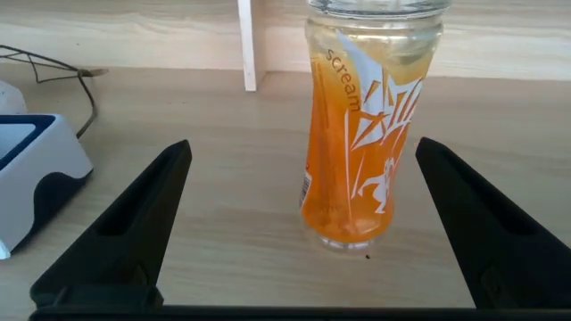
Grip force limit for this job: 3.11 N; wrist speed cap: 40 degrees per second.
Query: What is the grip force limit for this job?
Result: The grip force limit is 3.11 N.
Query: How far is the orange drink bottle at pixel <364, 134> from where the picture was taken, in cm? Roughly is fine. Return JSON.
Result: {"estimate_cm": 15}
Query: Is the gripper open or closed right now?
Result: It's open.
Query: Report the point-to-point distance between the orange drink bottle at pixel <364, 134> and point <42, 231>. Answer in cm. Roughly is fine. Return JSON.
Result: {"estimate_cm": 28}
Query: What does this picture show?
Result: A glass container with an orange label or contents stands on a light wooden surface between two black gripper fingers, with part of a white and dark blue object and a thin dark cable at the left.
Query: How far from the camera would you say point <177, 183> is, in cm? Roughly is fine. Return JSON.
Result: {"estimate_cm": 11}
Query: From the camera, how far is the spot at pixel <31, 183>, in cm? Roughly is fine. Return JSON.
Result: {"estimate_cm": 23}
